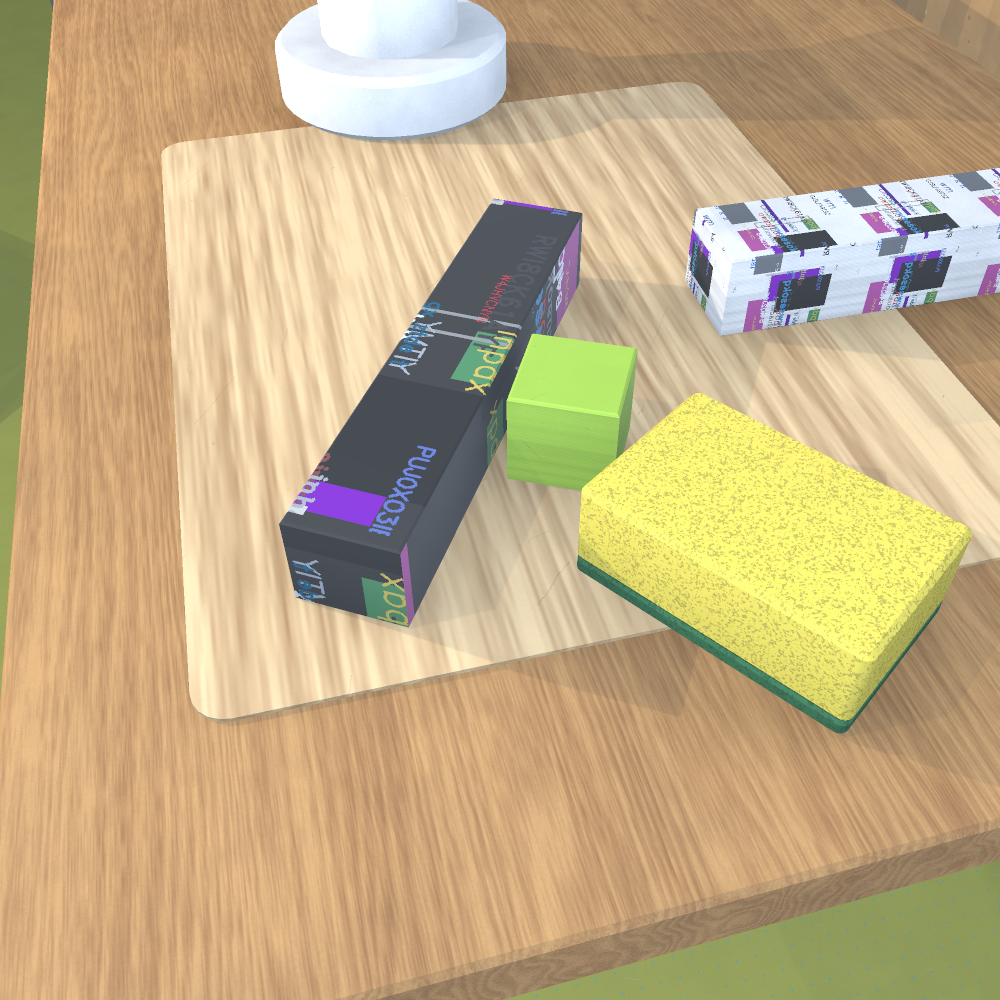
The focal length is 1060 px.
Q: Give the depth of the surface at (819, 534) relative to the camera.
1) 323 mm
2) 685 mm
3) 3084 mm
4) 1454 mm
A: 1
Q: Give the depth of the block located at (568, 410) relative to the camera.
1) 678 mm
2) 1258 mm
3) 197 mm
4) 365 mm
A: 4
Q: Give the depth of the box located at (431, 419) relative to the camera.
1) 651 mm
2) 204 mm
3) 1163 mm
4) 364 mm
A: 4
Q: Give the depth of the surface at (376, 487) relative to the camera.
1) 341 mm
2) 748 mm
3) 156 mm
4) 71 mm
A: 1
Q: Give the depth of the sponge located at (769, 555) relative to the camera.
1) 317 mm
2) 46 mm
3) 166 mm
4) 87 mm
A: 1
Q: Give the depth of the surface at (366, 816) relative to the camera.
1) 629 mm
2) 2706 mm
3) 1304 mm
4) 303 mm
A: 4
